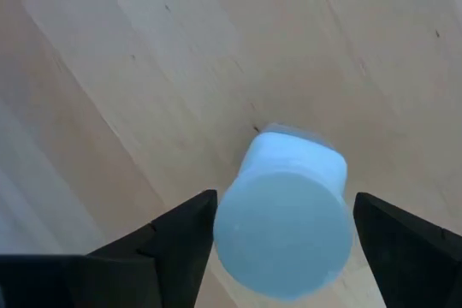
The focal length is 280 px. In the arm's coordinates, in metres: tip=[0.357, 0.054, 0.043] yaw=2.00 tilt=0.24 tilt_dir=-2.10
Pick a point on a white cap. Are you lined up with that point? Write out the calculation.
White cap: at (283, 224)
Spot straight below the gripper: (287, 204)
Offset right in the image ≈ 0.002 m
Offset up in the image ≈ 0.006 m (measured parallel to the ground, though from here the point appears below the landing spot)
Image right, in the arm's axes = (cos(yaw), sin(yaw)) = (cos(2.00), sin(2.00)) = (-0.416, 0.909)
Image up, in the arm's axes = (-sin(yaw), cos(yaw)) = (-0.909, -0.416)
Move = offset right × image right + offset up × image up = 0.002 × (-0.416, 0.909) + 0.006 × (-0.909, -0.416) = (-0.006, -0.001) m
Goal = tip + move = (0.357, 0.054) + (-0.006, -0.001) = (0.351, 0.053) m
Length of the move = √((-0.006)² + (-0.001)²) = 0.006 m
Lined up (within 0.02 m)? 0.006 < 0.02, so yes
